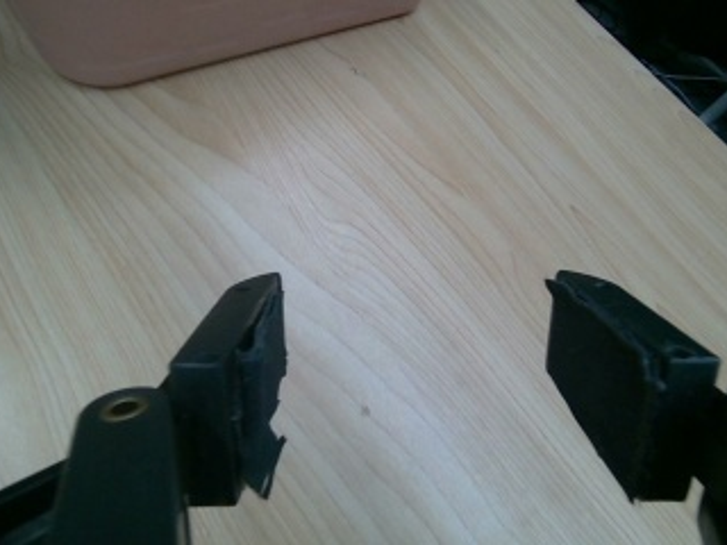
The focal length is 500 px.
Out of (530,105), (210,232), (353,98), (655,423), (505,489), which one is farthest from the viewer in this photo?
(530,105)

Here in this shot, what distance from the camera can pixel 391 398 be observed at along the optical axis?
0.21 m

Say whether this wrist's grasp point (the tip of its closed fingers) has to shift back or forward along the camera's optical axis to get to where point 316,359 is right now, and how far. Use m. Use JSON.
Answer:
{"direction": "forward", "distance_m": 0.103}

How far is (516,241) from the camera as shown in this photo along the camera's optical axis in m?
0.28

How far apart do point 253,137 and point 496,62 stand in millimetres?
194

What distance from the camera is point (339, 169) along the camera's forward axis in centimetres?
26.9

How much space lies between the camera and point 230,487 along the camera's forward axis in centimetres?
7.2

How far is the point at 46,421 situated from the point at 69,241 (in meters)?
0.07

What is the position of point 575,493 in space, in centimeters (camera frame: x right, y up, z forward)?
(9.4, -9.8, 21.5)

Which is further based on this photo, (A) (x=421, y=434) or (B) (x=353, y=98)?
(B) (x=353, y=98)

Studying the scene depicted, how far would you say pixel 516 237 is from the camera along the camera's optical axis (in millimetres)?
278

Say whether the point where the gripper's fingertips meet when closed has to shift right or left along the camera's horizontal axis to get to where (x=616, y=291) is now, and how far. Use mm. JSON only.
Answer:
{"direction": "right", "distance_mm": 34}

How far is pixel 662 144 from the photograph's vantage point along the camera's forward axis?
0.36 m

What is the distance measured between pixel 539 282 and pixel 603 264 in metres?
0.05

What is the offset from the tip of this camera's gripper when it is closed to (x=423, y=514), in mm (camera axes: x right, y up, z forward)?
(12, -90, 84)

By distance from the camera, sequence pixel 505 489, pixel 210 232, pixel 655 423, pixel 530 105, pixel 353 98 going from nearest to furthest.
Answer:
1. pixel 655 423
2. pixel 505 489
3. pixel 210 232
4. pixel 353 98
5. pixel 530 105

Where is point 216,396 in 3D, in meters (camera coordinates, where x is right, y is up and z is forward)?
(-0.020, -0.017, 0.069)

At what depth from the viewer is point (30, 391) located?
183 millimetres

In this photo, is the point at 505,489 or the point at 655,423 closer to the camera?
the point at 655,423

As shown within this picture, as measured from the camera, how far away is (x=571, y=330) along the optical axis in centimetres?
9.0

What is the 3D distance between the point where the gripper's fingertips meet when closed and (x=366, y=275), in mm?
130

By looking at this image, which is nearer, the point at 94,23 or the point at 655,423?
the point at 655,423

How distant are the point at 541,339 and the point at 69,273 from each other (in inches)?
8.63

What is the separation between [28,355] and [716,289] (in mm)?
363

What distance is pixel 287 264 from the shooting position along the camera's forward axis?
23.4 cm

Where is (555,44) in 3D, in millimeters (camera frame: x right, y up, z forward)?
(151, 180, 383)

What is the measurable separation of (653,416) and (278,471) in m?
0.15
